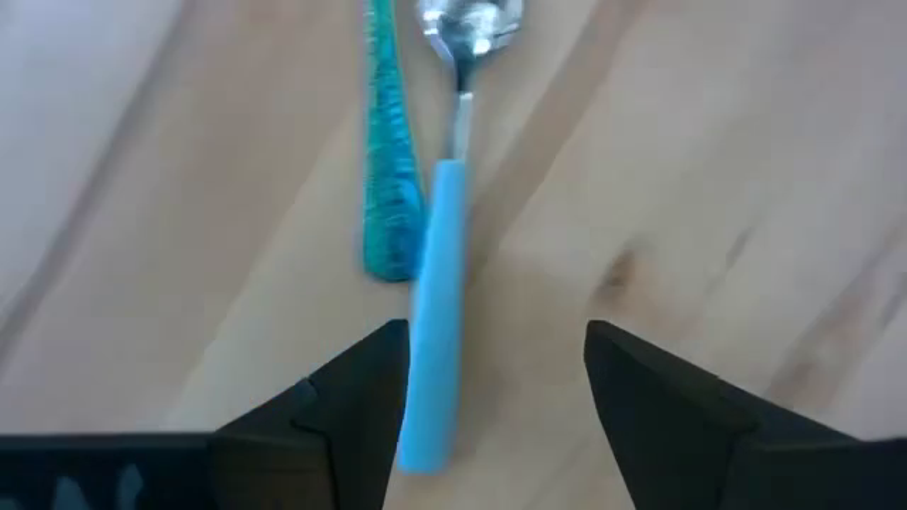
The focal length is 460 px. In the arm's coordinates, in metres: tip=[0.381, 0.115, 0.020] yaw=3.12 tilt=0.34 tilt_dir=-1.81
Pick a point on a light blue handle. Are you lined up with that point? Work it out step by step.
Light blue handle: pixel (432, 390)
Spot straight below the gripper: (485, 323)
Gap right in the image ≈ -0.016 m
Gap up in the image ≈ -0.018 m
Image right, in the arm's axes = (cos(yaw), sin(yaw)) = (cos(3.12), sin(3.12)) = (-1.000, 0.022)
Image up, in the arm's axes = (-sin(yaw), cos(yaw)) = (-0.022, -1.000)
Move = gap right × image right + gap up × image up = -0.016 × (-1.000, 0.022) + (-0.018) × (-0.022, -1.000) = (0.016, 0.018) m
New position = tip + move = (0.381, 0.115) + (0.016, 0.018) = (0.397, 0.133) m
Length of the move = √(0.016² + 0.018²) = 0.024 m
Lined up (within 0.02 m)? 0.024 ≥ 0.02, so no
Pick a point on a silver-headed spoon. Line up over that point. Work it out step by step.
Silver-headed spoon: pixel (471, 27)
Spot straight below the gripper: (485, 323)
Gap right in the image ≈ -0.005 m
Gap up in the image ≈ 0.085 m
Image right, in the arm's axes = (cos(yaw), sin(yaw)) = (cos(3.12), sin(3.12)) = (-1.000, 0.022)
Image up, in the arm's axes = (-sin(yaw), cos(yaw)) = (-0.022, -1.000)
Move = gap right × image right + gap up × image up = -0.005 × (-1.000, 0.022) + 0.085 × (-0.022, -1.000) = (0.003, -0.085) m
New position = tip + move = (0.381, 0.115) + (0.003, -0.085) = (0.384, 0.030) m
Length of the move = √(0.003² + (-0.085)²) = 0.085 m
Lined up before moving (within 0.02 m)? 0.085 ≥ 0.02, so no
